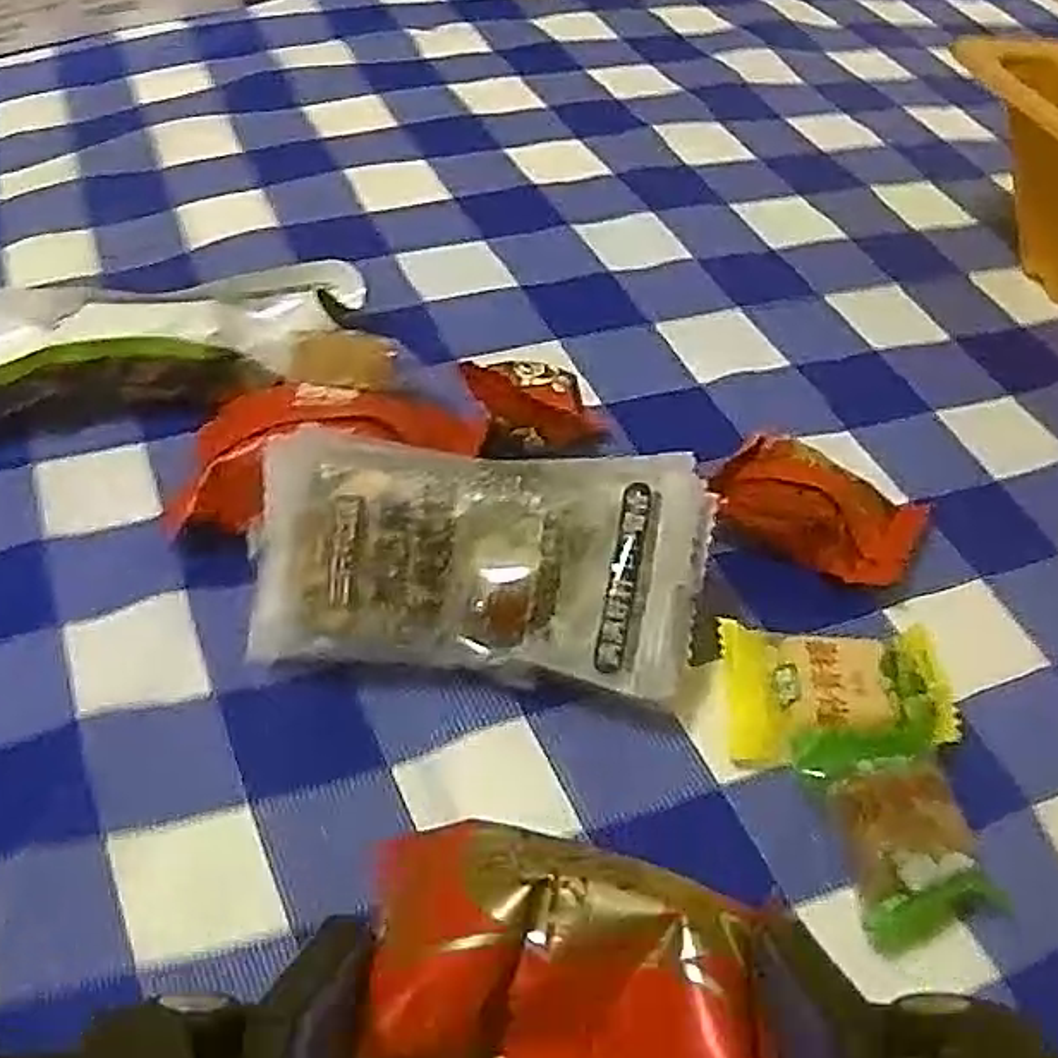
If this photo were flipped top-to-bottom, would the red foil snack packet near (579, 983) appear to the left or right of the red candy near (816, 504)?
Left.
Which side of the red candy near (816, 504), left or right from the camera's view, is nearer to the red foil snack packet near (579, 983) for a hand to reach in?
Left.
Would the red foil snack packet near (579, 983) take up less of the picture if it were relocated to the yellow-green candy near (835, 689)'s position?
Yes.
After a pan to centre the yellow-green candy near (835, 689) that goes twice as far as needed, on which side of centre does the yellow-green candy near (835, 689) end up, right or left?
Left.
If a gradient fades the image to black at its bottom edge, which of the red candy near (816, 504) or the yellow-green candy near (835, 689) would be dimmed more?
The yellow-green candy.
